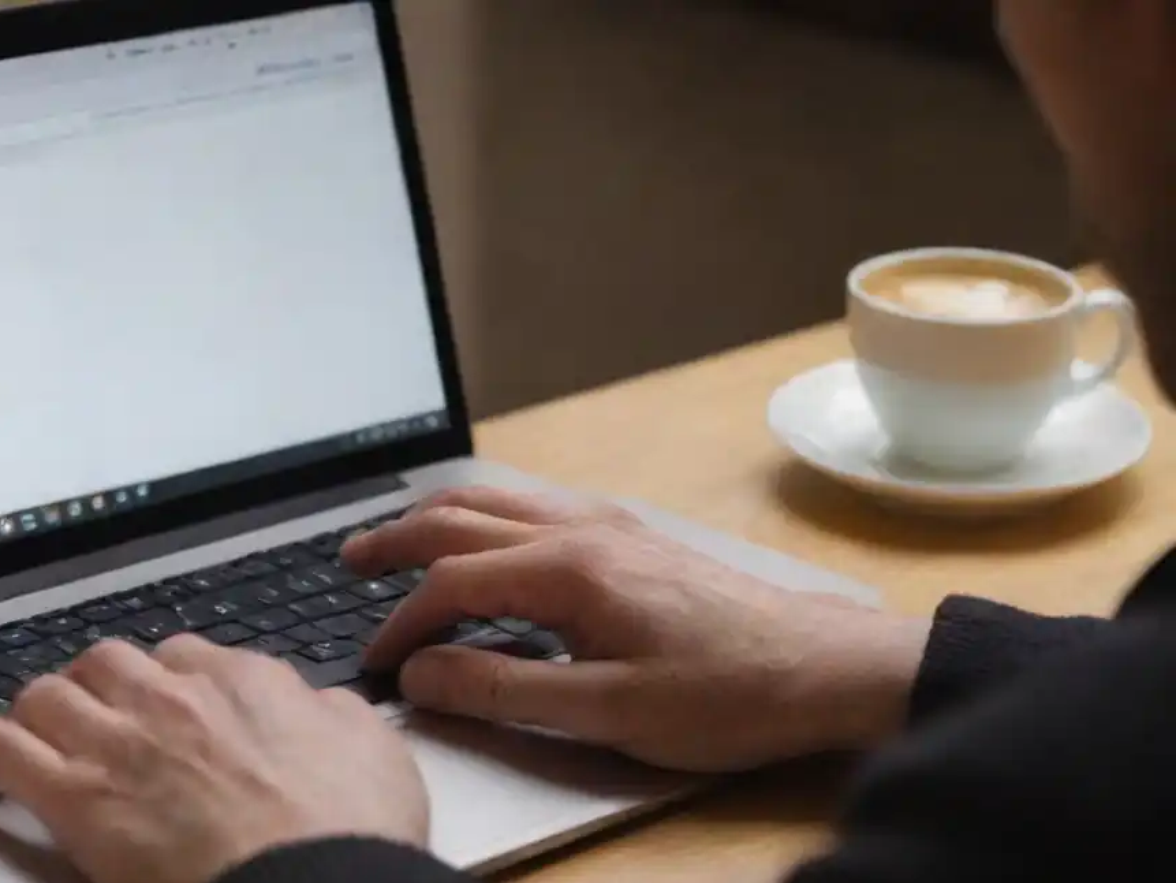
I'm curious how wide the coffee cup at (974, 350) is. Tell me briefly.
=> 8.5 centimeters or so.
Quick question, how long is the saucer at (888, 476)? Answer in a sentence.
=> My estimate is 14.3 centimeters.
